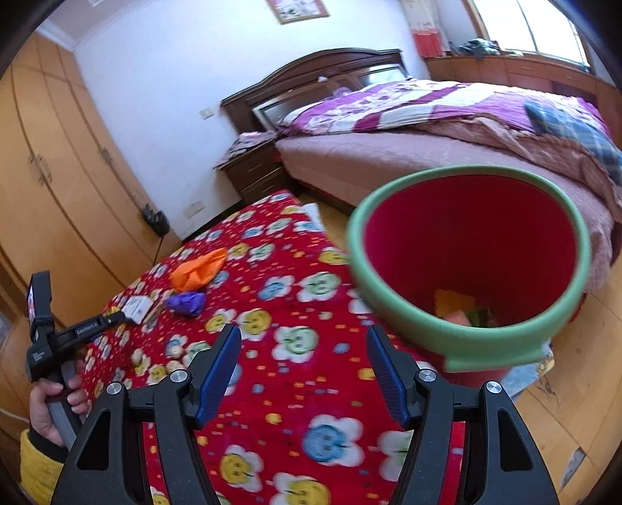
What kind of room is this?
It is a bedroom with a wooden floor.

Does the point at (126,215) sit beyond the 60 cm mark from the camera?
Yes.

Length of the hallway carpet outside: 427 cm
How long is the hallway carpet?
The hallway carpet is 427 cm long.

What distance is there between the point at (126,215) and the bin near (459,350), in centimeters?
Roughly 154.8 cm.

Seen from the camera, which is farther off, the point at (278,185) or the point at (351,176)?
The point at (278,185).

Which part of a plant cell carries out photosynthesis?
The chloroplast

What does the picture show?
A robot's black and blue gripper reaches over a red floral cloth with small items on it, beside a red bin with a green rim, while a hand holds a black device at the left and a bed stands behind.

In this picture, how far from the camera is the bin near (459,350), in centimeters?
Roughly 12.3 cm.

